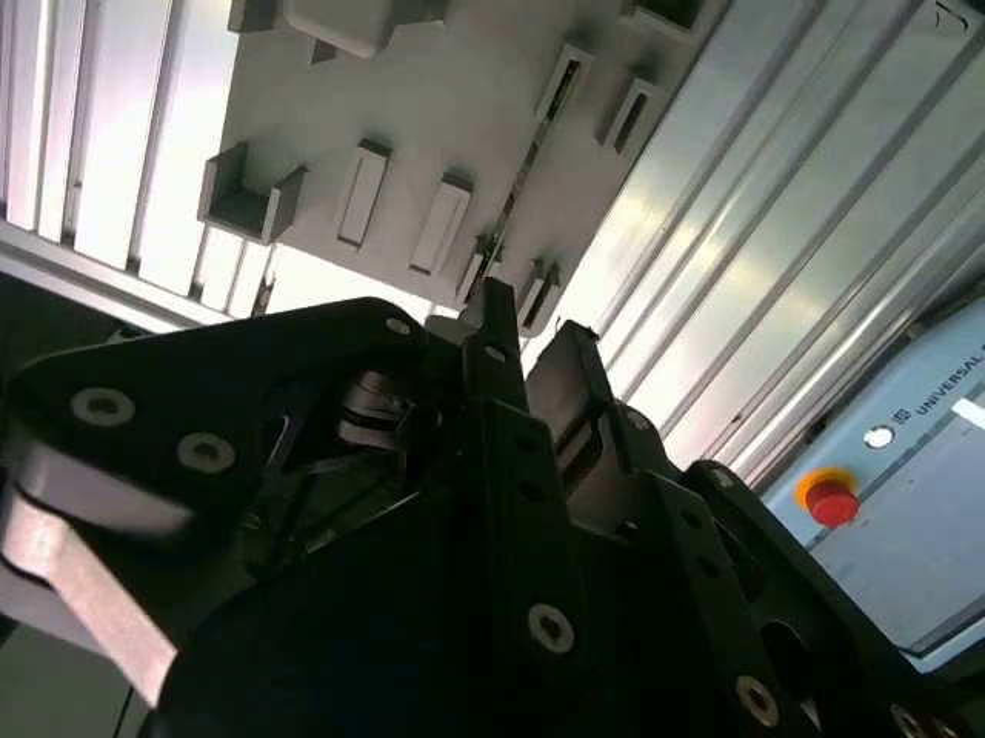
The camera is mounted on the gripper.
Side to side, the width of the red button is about 3cm.
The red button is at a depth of 38cm.
